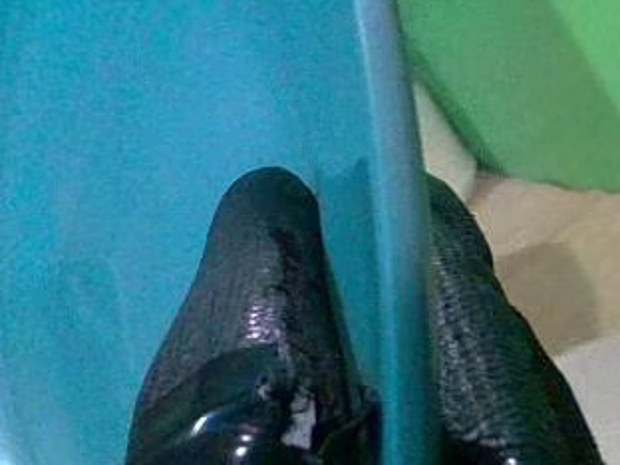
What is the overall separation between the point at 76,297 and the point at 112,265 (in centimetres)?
2.4

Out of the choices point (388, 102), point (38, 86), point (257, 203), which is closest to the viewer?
point (388, 102)

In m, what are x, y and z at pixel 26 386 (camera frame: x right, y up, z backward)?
(-0.070, -0.038, -0.201)

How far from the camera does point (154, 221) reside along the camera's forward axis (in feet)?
0.436

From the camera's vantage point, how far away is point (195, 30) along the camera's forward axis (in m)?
0.117

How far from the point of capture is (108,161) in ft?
0.475

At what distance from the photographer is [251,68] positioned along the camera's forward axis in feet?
0.351

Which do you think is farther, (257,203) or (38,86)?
(38,86)

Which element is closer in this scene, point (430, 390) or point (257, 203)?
point (430, 390)

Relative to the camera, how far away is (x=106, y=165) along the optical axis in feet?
0.476

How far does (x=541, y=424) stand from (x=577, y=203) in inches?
18.72

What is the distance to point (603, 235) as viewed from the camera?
0.469 m

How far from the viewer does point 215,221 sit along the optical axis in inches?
3.29

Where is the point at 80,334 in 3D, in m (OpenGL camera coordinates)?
(-0.048, -0.021, -0.168)

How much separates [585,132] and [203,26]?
40.0 centimetres

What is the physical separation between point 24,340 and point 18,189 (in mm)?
38

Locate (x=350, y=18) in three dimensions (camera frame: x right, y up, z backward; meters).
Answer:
(0.003, 0.016, -0.059)

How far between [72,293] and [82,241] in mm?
15

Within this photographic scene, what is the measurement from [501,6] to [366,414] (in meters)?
0.430

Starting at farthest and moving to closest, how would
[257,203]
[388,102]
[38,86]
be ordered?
[38,86] → [257,203] → [388,102]

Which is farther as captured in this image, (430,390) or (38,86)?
(38,86)

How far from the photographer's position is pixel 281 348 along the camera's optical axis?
0.212 ft

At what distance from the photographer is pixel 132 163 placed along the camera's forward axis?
137 mm
